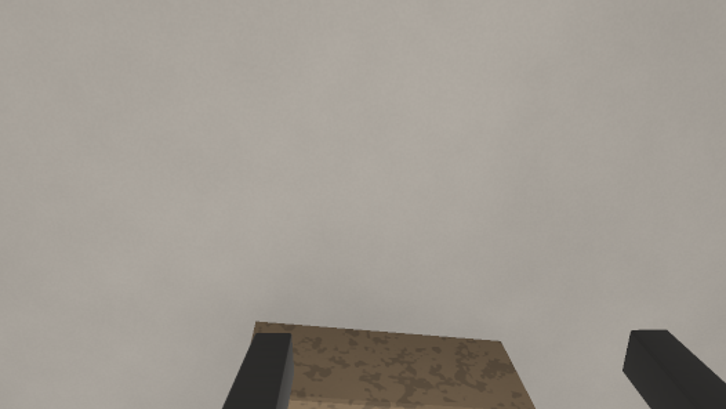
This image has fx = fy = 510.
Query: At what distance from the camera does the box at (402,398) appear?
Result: About 0.134 m.
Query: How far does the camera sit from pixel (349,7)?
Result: About 0.127 m.
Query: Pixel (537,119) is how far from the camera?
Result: About 0.141 m.
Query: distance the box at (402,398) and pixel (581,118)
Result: About 0.090 m.
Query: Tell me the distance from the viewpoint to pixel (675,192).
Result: About 0.151 m.
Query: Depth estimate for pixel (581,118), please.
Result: About 0.141 m.
